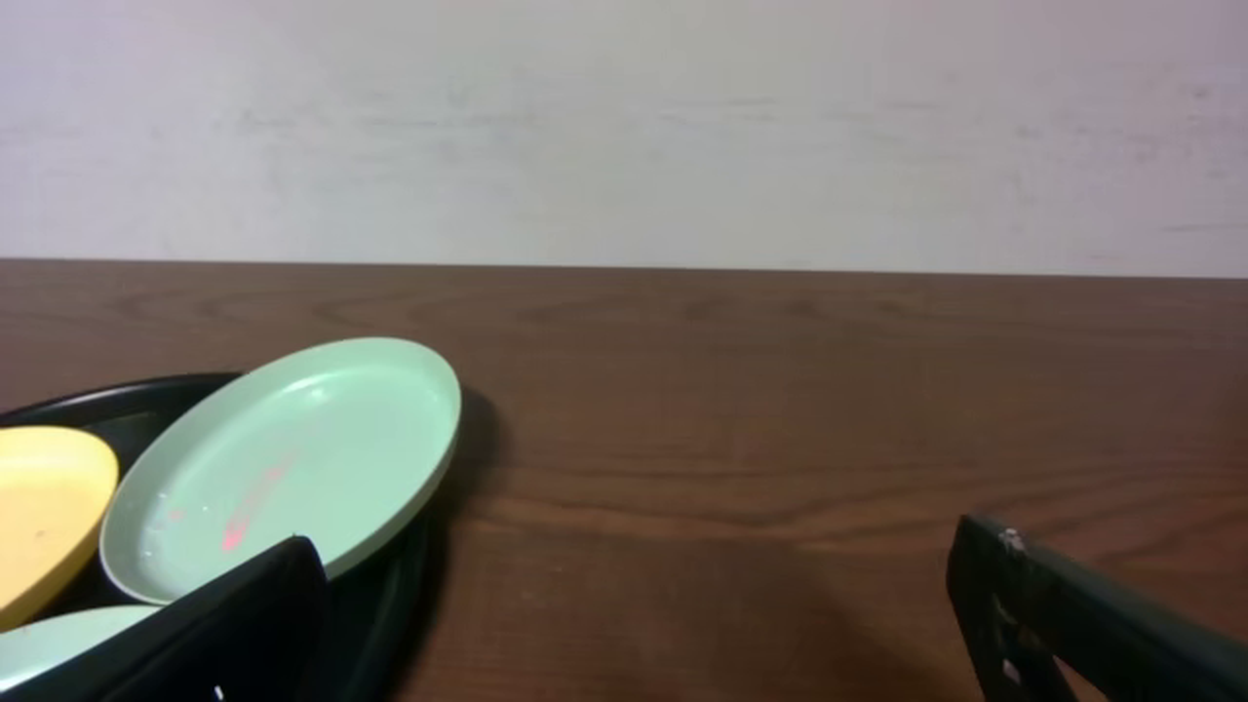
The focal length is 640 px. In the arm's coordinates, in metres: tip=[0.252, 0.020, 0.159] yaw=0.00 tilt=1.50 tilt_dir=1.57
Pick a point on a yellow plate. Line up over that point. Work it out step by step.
Yellow plate: at (59, 465)
Spot straight below the gripper: below the image
Offset right in the image ≈ -0.326 m
Offset up in the image ≈ 0.215 m
Image right, in the arm's axes = (cos(yaw), sin(yaw)) = (cos(0.00), sin(0.00)) = (1.000, 0.000)
Image up, in the arm's axes = (-sin(yaw), cos(yaw)) = (0.000, 1.000)
Move = offset right × image right + offset up × image up = -0.326 × (1.000, 0.000) + 0.215 × (0.000, 1.000) = (-0.326, 0.215) m
Goal = tip + move = (0.252, 0.020) + (-0.326, 0.215) = (-0.074, 0.235) m
Distance to move = √((-0.326)² + 0.215²) = 0.391 m
Lined up already (within 0.02 m)? 0.391 ≥ 0.02, so no
